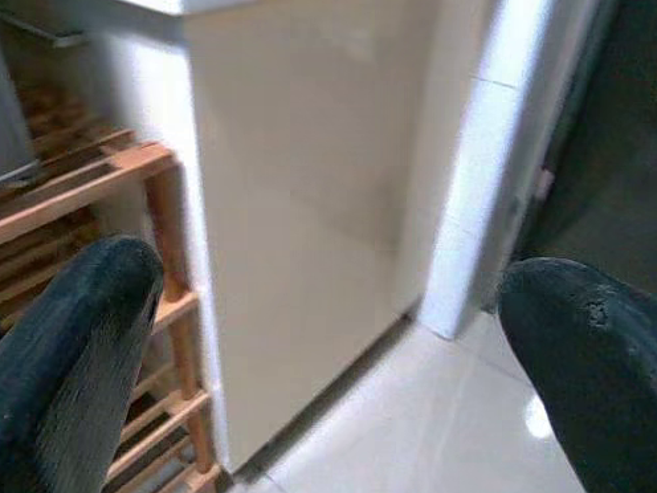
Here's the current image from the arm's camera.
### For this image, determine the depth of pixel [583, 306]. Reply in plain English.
Close to 8.1 cm.

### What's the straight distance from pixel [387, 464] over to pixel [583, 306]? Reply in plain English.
It's about 88.3 cm.

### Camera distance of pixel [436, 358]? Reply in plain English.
It's 103.7 cm away.

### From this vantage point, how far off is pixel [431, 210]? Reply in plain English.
That's 93.6 cm.

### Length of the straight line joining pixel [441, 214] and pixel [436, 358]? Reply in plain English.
I get 27.6 cm.

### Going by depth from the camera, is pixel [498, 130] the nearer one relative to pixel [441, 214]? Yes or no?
Yes

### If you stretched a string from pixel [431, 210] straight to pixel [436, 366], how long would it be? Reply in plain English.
About 29.8 cm.

